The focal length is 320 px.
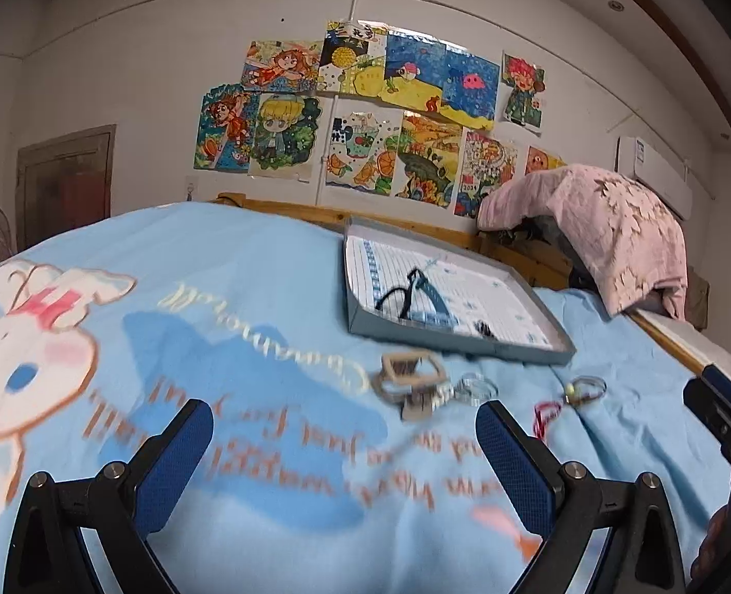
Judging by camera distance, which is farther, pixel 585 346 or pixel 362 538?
pixel 585 346

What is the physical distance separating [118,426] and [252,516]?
8.8 centimetres

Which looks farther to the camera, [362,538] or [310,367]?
[310,367]

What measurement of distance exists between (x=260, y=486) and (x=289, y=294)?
0.216 m

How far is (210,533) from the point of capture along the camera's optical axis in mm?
99

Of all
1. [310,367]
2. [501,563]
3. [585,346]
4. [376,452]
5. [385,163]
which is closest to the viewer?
[501,563]

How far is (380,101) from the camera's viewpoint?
1.086m

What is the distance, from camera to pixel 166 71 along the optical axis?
92.1 centimetres

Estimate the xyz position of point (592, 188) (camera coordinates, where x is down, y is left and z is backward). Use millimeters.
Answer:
(-286, -592, -631)

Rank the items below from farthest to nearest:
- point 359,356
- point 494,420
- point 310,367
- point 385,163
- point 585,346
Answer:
point 385,163 → point 585,346 → point 359,356 → point 310,367 → point 494,420

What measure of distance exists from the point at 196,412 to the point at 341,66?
1336 mm

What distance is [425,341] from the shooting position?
1.093ft

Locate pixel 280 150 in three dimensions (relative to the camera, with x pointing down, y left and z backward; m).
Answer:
(-0.581, 0.327, -1.125)

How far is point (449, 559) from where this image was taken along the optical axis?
12.1 centimetres

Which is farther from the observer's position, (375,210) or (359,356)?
(375,210)

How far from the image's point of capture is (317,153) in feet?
3.750

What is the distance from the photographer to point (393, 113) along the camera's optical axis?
110.8 centimetres

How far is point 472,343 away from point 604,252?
19.94 inches

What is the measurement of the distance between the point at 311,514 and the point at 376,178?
3.995 feet

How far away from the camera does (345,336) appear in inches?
12.60

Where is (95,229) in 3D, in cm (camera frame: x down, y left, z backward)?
(-9.8, 35.7, -30.3)

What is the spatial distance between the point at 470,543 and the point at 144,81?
172.6 centimetres

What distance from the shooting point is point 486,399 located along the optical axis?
29.5 centimetres
